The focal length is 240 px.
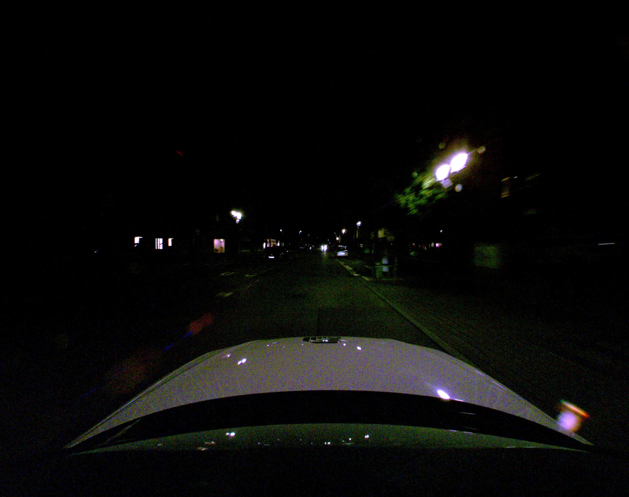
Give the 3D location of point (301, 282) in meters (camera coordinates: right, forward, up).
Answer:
(-0.77, 10.61, -1.58)

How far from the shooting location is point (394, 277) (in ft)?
35.2

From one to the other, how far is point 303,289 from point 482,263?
7.73 meters

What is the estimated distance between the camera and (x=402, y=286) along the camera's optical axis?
28.2ft

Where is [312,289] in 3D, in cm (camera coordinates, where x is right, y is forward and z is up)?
(-22, 883, -156)

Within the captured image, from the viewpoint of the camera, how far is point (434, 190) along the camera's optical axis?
466 inches

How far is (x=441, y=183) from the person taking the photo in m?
9.12

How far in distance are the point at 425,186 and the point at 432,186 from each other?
2116mm

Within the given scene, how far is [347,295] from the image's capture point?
24.9 ft

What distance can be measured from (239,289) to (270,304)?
3203 mm

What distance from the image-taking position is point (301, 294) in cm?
794

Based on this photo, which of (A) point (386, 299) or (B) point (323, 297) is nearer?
(A) point (386, 299)

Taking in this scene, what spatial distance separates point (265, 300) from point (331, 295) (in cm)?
210

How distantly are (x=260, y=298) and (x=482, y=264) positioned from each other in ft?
30.4

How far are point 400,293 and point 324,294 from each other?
245 cm

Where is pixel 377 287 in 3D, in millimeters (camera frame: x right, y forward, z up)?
(2208, 8888, -1492)

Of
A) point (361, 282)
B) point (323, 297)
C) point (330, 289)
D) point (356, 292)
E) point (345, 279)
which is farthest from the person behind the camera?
point (345, 279)

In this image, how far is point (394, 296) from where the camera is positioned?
23.5 ft

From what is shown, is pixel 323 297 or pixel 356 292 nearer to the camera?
pixel 323 297

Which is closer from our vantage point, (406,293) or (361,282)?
(406,293)

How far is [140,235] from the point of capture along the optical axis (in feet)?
71.1

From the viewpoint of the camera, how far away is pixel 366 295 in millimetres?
7549

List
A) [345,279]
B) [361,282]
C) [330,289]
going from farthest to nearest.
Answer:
[345,279]
[361,282]
[330,289]
